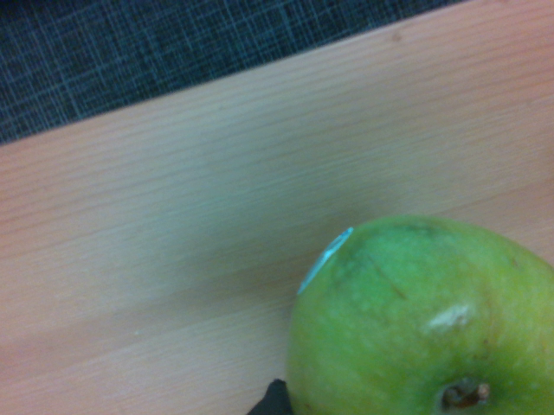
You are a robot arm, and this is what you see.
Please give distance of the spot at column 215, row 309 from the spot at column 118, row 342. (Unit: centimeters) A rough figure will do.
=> I'd say 3 centimeters.
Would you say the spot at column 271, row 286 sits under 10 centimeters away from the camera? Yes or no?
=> No
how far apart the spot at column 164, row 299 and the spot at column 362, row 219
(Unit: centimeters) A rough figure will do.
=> Best guess: 7 centimeters.
